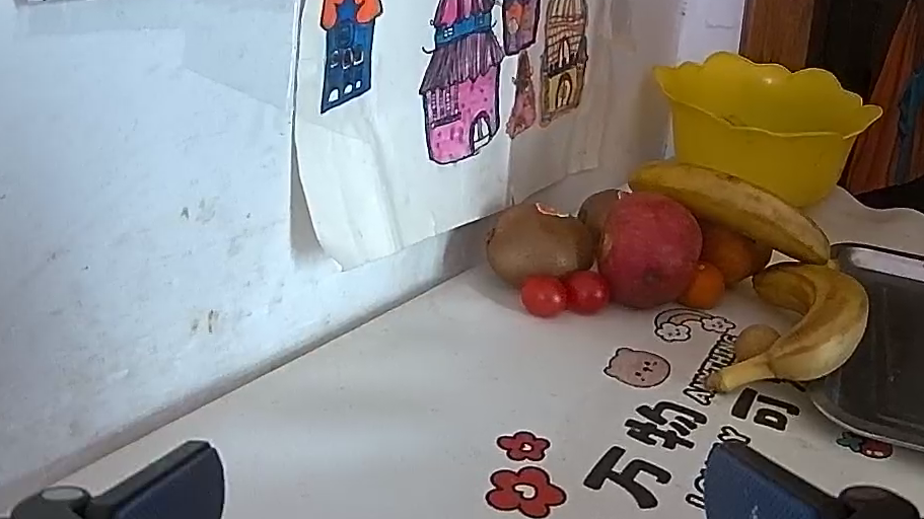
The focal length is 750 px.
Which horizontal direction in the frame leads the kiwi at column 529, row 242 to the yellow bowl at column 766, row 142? Right.
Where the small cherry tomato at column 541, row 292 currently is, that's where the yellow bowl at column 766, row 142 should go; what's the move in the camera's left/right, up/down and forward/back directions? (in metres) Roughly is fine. Left by 0.21 metres, down by 0.12 metres, back by 0.17 metres.
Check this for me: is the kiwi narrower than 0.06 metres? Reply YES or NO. YES.
